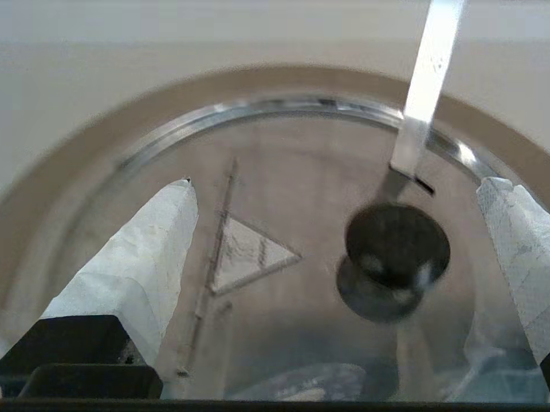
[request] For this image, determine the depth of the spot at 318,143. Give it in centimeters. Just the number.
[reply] 22.1
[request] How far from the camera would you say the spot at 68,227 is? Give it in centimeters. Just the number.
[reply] 18.1
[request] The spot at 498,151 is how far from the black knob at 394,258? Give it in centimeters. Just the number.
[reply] 12.0
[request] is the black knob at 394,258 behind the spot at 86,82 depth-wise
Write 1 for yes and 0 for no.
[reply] 0
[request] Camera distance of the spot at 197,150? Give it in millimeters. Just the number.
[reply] 218
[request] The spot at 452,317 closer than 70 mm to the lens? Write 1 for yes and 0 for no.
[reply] 0
